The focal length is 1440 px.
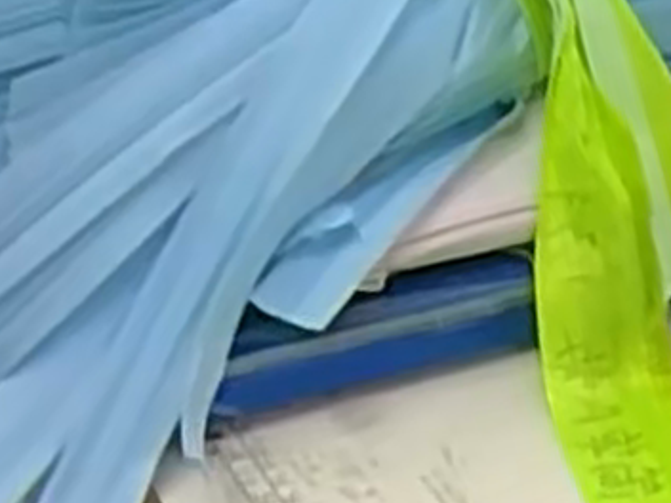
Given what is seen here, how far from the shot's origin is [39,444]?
0.489m

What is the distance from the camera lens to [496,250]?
0.545 meters

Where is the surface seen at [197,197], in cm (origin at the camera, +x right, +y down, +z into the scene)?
(-4.8, -1.9, 50.2)

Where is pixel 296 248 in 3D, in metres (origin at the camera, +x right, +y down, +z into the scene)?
(-0.014, -0.001, 0.517)

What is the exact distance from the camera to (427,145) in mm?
556

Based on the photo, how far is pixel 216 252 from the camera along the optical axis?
506 mm

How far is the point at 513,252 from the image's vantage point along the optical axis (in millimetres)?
543

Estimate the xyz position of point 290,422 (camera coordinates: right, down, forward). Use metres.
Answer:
(-0.016, 0.062, 0.525)

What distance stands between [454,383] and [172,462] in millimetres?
111

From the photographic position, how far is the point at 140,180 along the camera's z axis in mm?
494

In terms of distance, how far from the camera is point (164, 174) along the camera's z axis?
0.496m

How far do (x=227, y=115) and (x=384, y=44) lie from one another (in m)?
0.075

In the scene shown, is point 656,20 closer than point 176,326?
No

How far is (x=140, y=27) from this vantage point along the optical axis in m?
0.508

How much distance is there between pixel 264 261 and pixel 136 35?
91 millimetres

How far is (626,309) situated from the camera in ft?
1.760

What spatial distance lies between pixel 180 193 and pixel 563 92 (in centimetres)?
15.6

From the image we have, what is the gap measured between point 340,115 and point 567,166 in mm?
89
